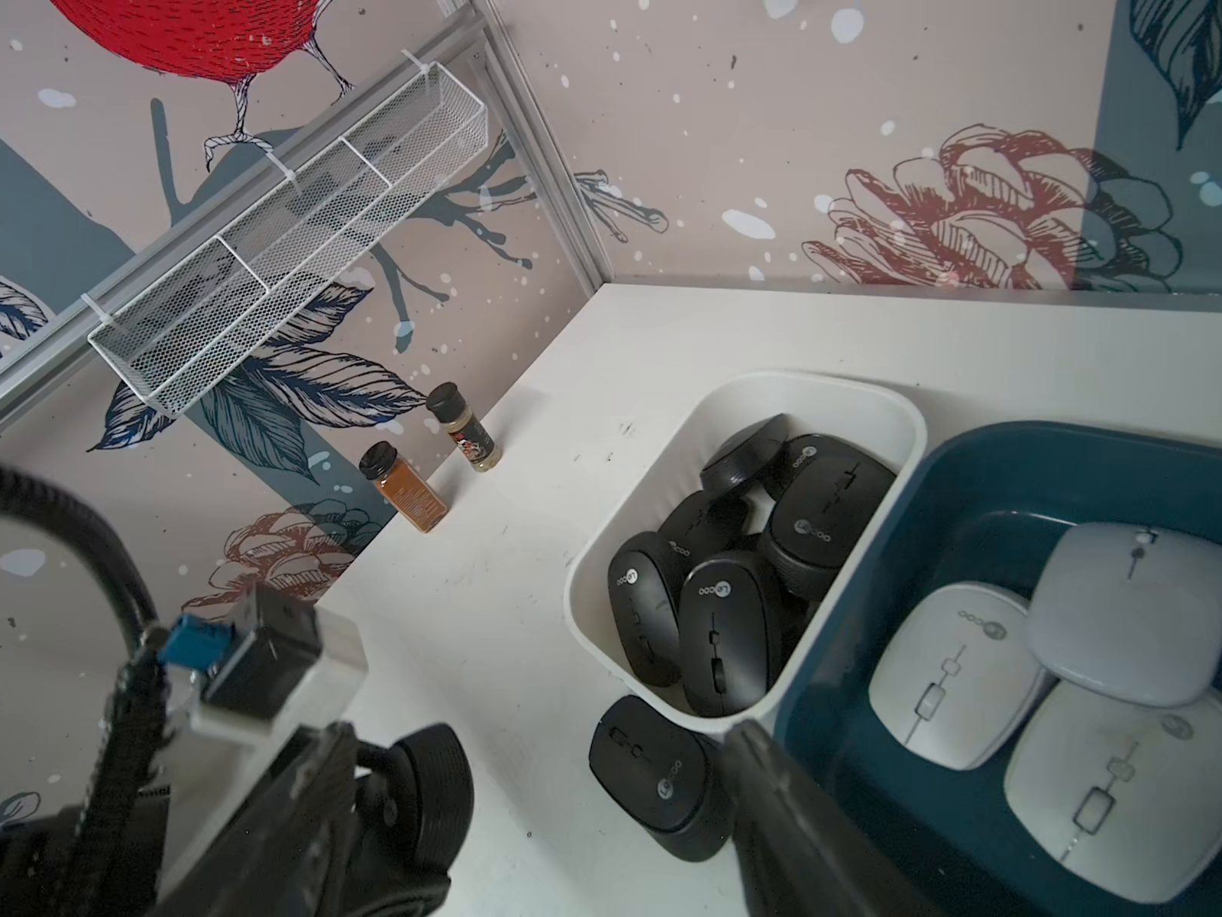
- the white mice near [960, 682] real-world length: 3.6 in
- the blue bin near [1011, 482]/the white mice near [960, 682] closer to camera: the white mice
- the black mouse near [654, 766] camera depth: 11.9 in
